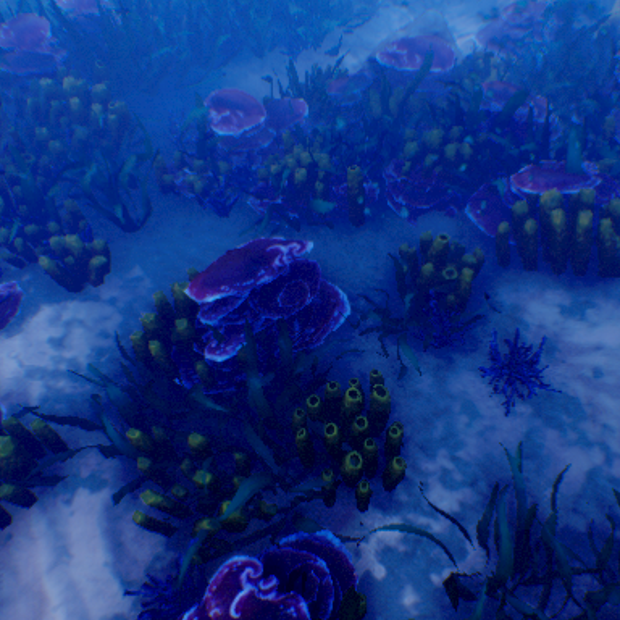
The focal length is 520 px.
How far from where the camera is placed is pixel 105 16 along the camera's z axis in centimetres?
884

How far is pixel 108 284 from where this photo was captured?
5.97 meters

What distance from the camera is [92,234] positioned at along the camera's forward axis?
22.1ft

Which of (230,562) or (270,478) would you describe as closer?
(230,562)

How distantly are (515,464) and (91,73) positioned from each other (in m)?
8.80

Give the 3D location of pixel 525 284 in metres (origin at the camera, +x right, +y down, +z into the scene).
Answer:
(2.27, -0.24, 5.36)

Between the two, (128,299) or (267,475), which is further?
(128,299)

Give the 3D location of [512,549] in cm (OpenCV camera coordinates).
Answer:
(151, 179, 357)

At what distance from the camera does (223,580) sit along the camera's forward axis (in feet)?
9.65

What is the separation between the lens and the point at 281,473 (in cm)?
414

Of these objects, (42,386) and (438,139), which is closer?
(42,386)

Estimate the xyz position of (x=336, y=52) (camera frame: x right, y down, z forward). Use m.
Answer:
(0.55, -4.74, 10.36)

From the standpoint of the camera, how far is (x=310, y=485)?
3732 millimetres

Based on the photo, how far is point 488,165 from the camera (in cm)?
626

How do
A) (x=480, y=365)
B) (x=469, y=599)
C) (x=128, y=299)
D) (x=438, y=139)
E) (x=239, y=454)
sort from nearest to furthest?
1. (x=469, y=599)
2. (x=239, y=454)
3. (x=480, y=365)
4. (x=128, y=299)
5. (x=438, y=139)

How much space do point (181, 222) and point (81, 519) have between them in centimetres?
391

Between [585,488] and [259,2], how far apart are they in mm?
9331

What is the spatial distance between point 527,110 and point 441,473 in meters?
4.51

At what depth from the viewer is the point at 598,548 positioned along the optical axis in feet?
11.4

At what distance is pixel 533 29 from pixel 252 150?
5.87 metres

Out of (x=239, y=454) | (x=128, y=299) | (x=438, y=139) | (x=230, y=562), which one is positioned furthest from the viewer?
(x=438, y=139)

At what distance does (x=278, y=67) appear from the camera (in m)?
9.94

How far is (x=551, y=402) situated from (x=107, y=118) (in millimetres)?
6917
